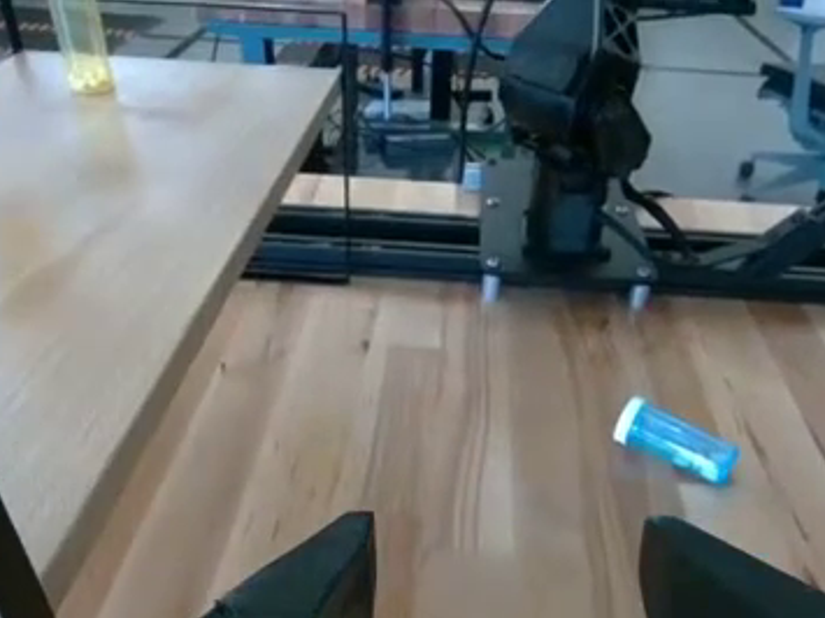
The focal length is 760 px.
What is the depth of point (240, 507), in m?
0.369
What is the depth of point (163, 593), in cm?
32.7
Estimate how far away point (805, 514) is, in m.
0.383
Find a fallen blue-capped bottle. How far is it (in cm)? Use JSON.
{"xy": [677, 440], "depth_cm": 39.9}
